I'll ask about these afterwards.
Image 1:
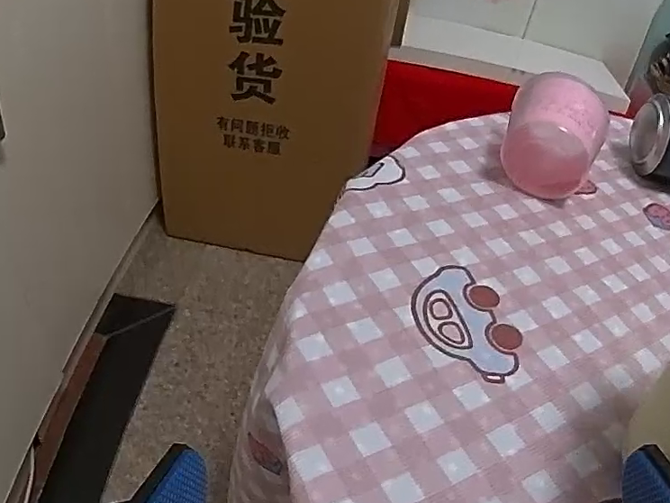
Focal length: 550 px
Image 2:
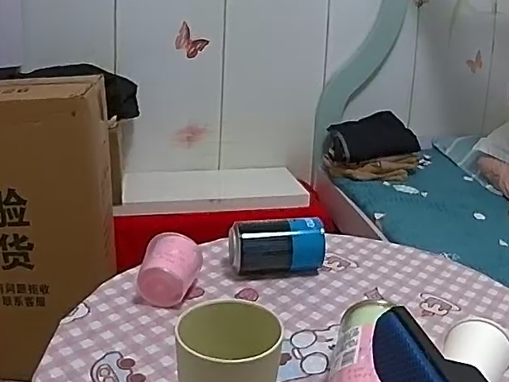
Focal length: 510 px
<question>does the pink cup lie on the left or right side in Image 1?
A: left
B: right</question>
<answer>B: right</answer>
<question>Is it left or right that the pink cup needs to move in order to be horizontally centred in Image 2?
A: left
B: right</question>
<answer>B: right</answer>
